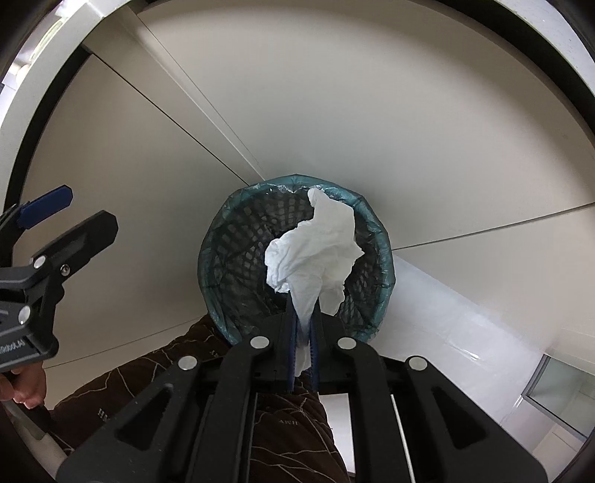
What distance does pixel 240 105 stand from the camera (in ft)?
0.77

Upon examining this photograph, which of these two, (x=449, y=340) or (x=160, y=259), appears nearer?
(x=160, y=259)

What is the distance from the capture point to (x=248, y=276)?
411 millimetres

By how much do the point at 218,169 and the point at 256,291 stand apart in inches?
10.29

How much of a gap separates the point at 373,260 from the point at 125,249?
394mm

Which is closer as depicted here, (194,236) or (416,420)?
(416,420)

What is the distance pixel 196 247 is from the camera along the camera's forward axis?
1.691 ft

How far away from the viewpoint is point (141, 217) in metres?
0.30

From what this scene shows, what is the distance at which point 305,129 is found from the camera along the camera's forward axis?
0.23 m

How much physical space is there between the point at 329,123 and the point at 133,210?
0.31 meters

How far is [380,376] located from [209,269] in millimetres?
319

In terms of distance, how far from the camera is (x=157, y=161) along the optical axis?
28.3cm

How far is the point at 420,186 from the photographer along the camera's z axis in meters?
0.21

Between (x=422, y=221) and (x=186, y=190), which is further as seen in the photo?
(x=186, y=190)

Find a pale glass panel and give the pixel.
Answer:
[557, 394]

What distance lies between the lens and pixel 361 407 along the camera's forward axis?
4.9 cm

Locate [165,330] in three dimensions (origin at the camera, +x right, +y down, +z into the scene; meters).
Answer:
(-0.387, 0.247, 0.527)

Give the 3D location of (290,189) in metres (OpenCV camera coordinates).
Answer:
(-0.016, -0.073, 0.311)
